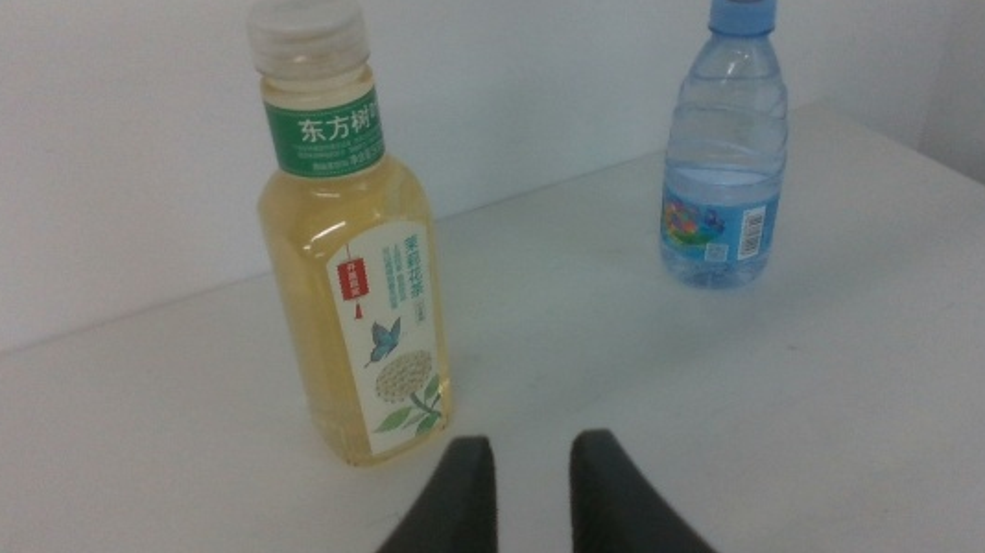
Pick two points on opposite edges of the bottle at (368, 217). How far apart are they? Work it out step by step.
Physical span: about 6.6 cm
Endpoints: (266, 244), (426, 202)
Apparent span = sqrt((426 - 266)^2 + (244 - 202)^2) = 165 px
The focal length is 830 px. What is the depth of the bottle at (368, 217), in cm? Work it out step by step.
Depth = focal length * physical span / apparent span = 830 * 6.6 / 165 = 33.2 cm
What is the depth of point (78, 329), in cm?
49.4
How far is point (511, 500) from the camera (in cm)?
38.1
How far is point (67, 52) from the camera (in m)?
0.41
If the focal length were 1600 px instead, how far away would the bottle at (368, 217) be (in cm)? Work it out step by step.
Depth = focal length * physical span / apparent span = 1600 * 6.6 / 165 = 64.0 cm
